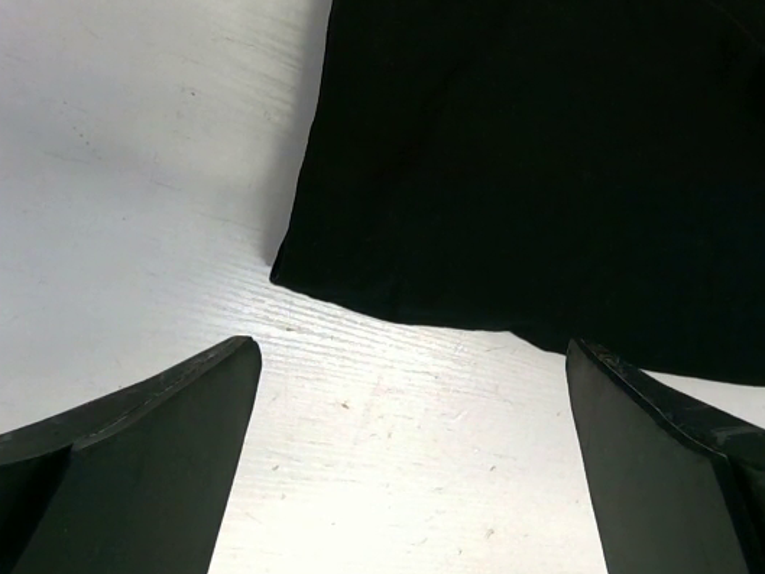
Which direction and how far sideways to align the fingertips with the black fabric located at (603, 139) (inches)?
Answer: right: 3.3
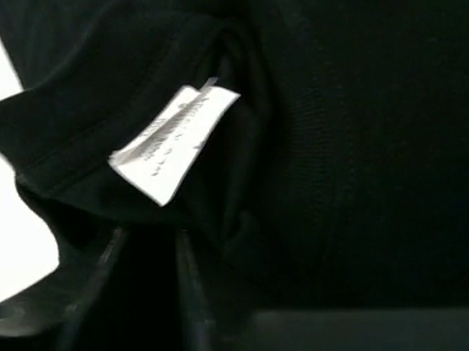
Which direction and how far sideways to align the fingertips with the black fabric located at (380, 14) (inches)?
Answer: right: 2.1
